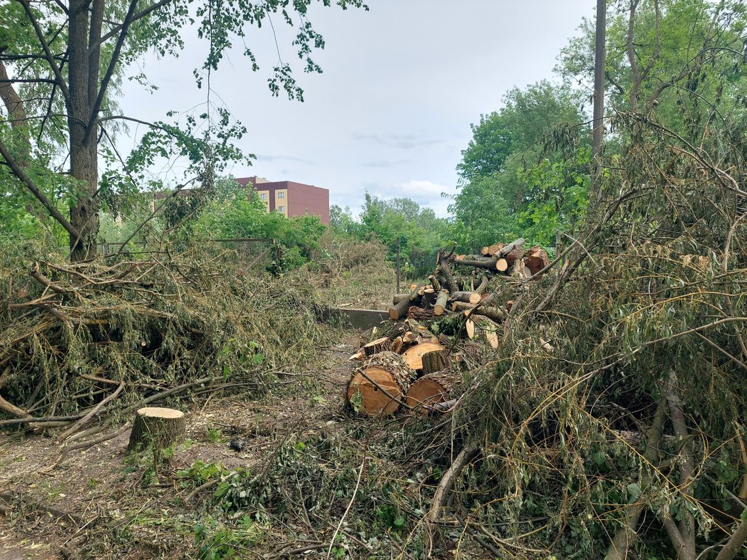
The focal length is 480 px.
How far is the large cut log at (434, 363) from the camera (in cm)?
488.7
